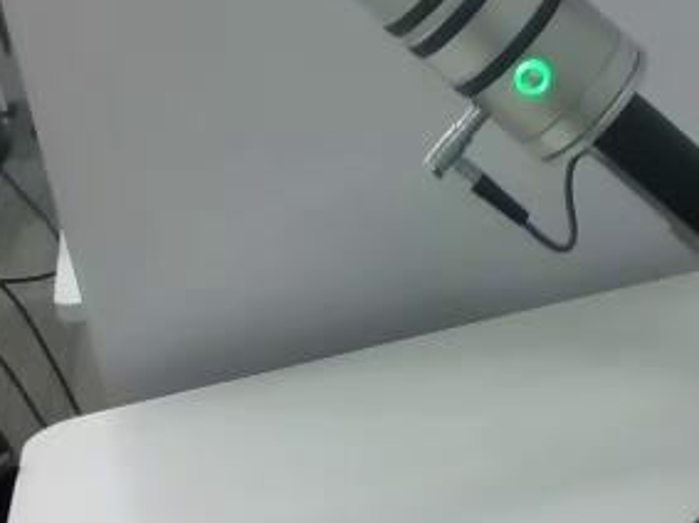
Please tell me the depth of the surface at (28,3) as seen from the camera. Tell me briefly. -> 76.5 cm, roughly.
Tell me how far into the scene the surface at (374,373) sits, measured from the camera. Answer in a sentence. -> It's about 79.9 cm away.
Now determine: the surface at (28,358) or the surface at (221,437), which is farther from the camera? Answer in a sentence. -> The surface at (28,358) is the more distant one.
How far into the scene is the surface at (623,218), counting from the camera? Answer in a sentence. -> It's 84.1 cm away.
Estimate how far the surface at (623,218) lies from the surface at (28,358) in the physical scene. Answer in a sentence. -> It comes to 125.4 cm.
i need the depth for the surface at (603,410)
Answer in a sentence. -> The surface at (603,410) sits about 69.3 cm away.
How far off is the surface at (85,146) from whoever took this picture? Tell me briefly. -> About 79.6 cm.
